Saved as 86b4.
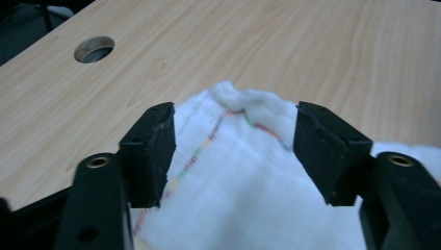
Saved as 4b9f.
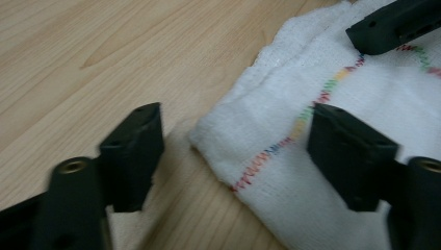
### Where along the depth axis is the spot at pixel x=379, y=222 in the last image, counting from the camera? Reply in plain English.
7.9 centimeters from the camera.

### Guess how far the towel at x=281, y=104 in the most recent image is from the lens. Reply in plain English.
Maybe 9.8 centimeters.

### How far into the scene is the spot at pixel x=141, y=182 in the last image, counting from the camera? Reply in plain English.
Looks like 7.1 centimeters.

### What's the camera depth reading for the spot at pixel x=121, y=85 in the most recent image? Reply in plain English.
Maybe 11.7 centimeters.

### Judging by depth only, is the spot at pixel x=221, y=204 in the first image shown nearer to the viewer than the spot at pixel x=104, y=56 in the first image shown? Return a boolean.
true

